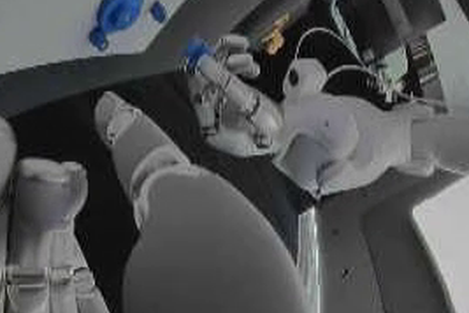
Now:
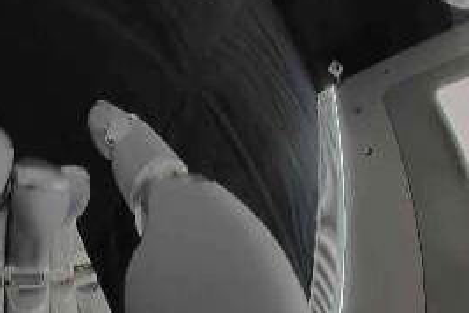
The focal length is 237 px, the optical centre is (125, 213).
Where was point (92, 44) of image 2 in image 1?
[90, 161]
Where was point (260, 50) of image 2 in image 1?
[245, 176]
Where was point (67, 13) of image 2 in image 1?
[72, 125]
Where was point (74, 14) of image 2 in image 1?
[78, 128]
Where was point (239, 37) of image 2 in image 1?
[226, 165]
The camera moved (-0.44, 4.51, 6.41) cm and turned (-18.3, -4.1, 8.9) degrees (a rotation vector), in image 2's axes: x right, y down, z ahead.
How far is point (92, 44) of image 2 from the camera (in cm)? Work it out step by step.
Same point in image 1: (90, 161)
Lens distortion: too large to triangulate
Depth ≈ 64.8 cm
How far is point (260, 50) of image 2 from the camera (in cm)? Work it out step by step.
Same point in image 1: (245, 176)
Lens distortion: too large to triangulate
Depth ≈ 124.9 cm
